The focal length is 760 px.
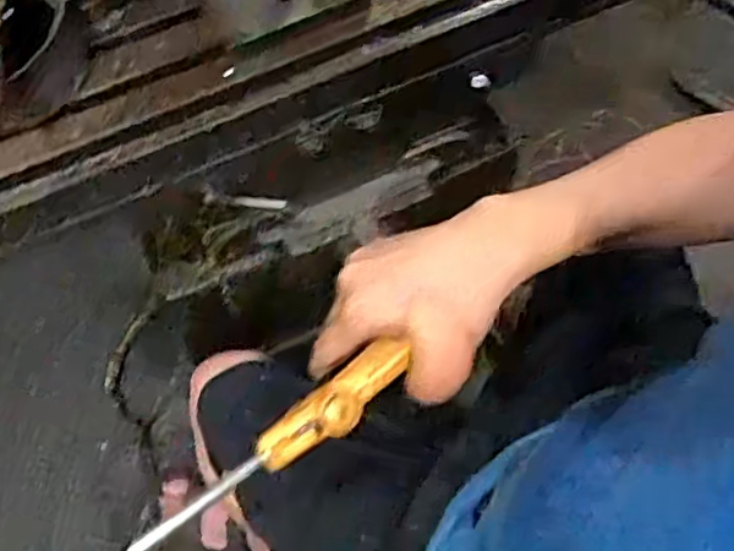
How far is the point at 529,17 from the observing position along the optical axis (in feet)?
2.166

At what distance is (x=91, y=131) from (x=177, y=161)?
7.0cm

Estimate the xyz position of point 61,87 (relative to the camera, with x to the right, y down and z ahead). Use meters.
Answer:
(-0.253, -0.156, 0.611)

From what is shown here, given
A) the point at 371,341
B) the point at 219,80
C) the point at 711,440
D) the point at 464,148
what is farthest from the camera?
the point at 464,148

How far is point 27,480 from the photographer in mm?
1379

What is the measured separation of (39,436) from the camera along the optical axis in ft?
4.548

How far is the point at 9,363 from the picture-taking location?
4.476 ft

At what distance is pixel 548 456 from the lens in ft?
1.406

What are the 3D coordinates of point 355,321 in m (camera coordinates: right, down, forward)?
(-0.006, 0.023, 0.400)

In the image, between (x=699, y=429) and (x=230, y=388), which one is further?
(x=230, y=388)

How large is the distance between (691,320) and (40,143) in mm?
569

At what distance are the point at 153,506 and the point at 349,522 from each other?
572 mm

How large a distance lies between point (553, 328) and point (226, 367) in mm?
311

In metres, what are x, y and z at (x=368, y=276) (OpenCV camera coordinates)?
(0.001, 0.000, 0.400)

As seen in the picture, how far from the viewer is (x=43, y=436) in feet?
4.553

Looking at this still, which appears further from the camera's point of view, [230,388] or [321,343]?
[230,388]

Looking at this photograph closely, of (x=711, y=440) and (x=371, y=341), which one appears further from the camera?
(x=371, y=341)

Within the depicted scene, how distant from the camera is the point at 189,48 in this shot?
2.064 ft

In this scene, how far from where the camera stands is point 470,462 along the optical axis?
24.20 inches

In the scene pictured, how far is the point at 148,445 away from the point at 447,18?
0.863m

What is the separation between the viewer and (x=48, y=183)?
22.28 inches

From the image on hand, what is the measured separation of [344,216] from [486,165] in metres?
0.174

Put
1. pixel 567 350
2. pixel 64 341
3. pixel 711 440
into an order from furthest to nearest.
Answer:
pixel 64 341, pixel 567 350, pixel 711 440
